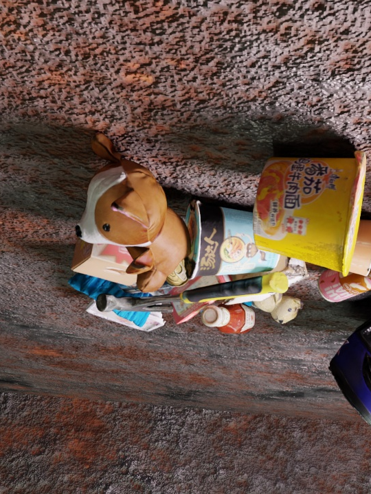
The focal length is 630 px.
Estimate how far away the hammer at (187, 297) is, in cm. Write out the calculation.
Opposite edges: (97, 308), (288, 283)
Physical size across the view ≈ 29.3 cm
Size in pixels = √((288 - 97)² + (308 - 283)²) = 193 px
Distance from the camera = focal length · physical size / size in pixels = 630 · 29.3 / 193 = 95.6 cm
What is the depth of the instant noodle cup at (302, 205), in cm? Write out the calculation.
Opposite edges: (344, 157), (344, 275)
Physical size across the view ≈ 13.5 cm
Size in pixels = 275 - 157 = 118 px
Distance from the camera = focal length · physical size / size in pixels = 630 · 13.5 / 118 = 72.1 cm
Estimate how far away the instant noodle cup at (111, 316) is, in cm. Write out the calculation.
Opposite edges: (86, 310), (164, 323)
Physical size across the view ≈ 15.5 cm
Size in pixels = √((164 - 86)² + (323 - 310)²) = 79 px
Distance from the camera = focal length · physical size / size in pixels = 630 · 15.5 / 79 = 123.6 cm
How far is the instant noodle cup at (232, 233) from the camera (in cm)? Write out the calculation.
Opposite edges: (186, 259), (280, 259)
Physical size across the view ≈ 12.8 cm
Size in pixels = 280 - 186 = 94 px
Distance from the camera = focal length · physical size / size in pixels = 630 · 12.8 / 94 = 85.8 cm
